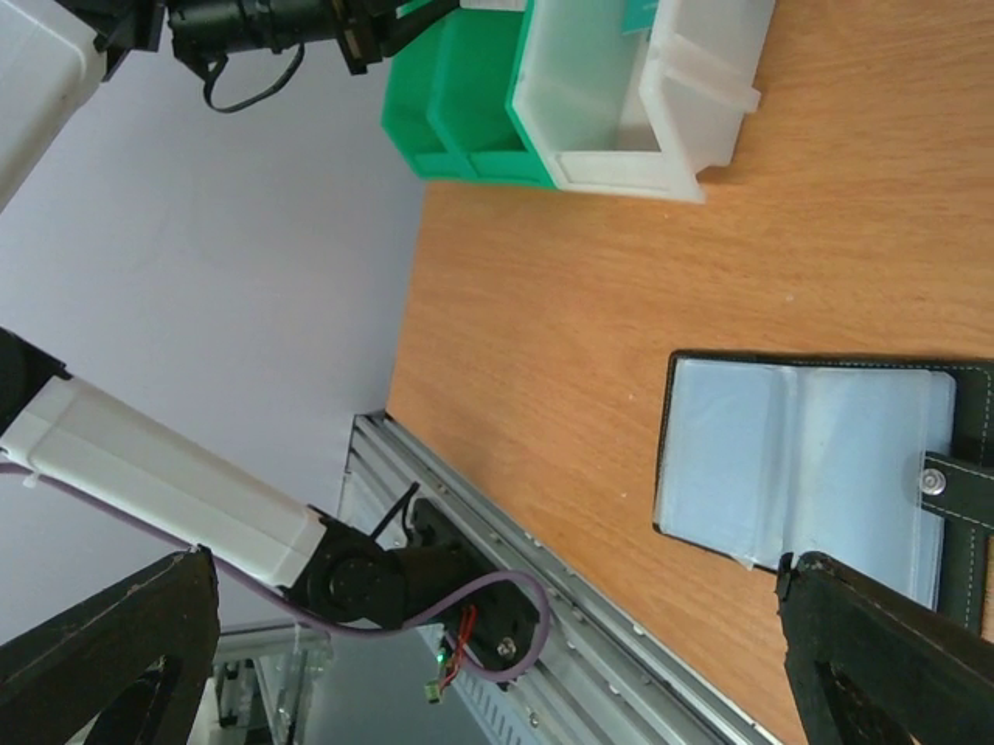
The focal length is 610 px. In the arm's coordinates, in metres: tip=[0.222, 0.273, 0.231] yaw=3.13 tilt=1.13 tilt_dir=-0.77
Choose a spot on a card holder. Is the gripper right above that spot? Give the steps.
Card holder: pixel (957, 458)
Where the gripper would land: right of the image
Gap right in the image ≈ -0.014 m
Gap up in the image ≈ 0.029 m
Image right, in the arm's axes = (cos(yaw), sin(yaw)) = (cos(3.13), sin(3.13)) = (-1.000, 0.012)
Image up, in the arm's axes = (-sin(yaw), cos(yaw)) = (-0.012, -1.000)
Move = gap right × image right + gap up × image up = -0.014 × (-1.000, 0.012) + 0.029 × (-0.012, -1.000) = (0.014, -0.029) m
New position = tip + move = (0.222, 0.273) + (0.014, -0.029) = (0.236, 0.244) m
Distance to move = √(0.014² + (-0.029)²) = 0.032 m
Lined up (within 0.02 m)? 0.032 ≥ 0.02, so no
